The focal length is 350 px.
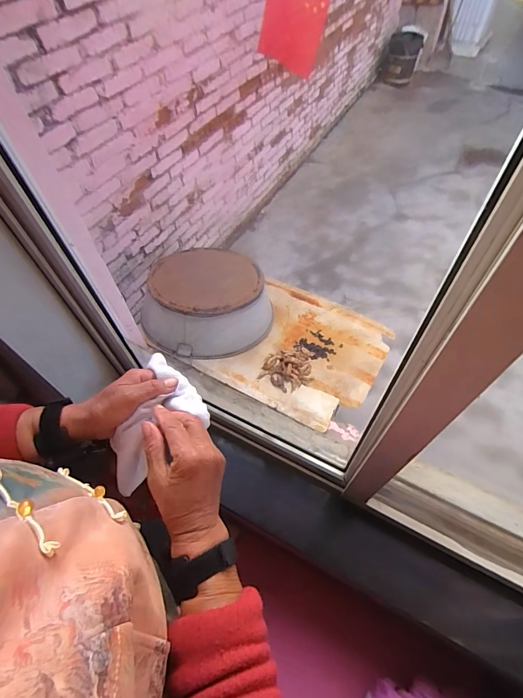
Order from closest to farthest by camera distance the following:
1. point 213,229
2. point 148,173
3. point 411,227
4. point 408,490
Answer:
point 408,490, point 148,173, point 213,229, point 411,227

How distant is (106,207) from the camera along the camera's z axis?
140.3cm

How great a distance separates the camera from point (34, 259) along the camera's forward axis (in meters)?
0.683

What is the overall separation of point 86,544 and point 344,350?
1068 mm

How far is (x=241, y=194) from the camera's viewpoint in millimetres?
2316

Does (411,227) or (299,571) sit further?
(411,227)

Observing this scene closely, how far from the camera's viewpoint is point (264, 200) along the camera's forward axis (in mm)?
2606

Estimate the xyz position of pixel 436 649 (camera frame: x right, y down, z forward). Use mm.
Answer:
(457, 787, 918)

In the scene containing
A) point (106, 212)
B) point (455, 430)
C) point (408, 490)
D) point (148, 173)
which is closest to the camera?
point (408, 490)

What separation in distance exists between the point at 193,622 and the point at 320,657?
89.4 centimetres

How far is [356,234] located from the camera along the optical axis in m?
2.499

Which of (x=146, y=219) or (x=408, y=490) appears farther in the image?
(x=146, y=219)

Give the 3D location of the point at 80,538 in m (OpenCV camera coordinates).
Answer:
(-0.136, 0.142, 0.263)

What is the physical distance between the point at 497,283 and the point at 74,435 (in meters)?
0.426

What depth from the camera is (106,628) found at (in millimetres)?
196

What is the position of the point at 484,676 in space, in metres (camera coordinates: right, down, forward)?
(0.543, 0.798, 0.855)

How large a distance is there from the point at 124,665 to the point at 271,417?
0.621 meters

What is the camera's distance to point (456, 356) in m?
0.310

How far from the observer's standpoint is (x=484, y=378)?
31.7 cm

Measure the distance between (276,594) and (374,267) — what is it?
1907mm

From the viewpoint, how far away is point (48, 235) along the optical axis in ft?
2.136

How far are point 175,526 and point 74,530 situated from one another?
10.1cm

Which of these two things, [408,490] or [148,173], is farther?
[148,173]
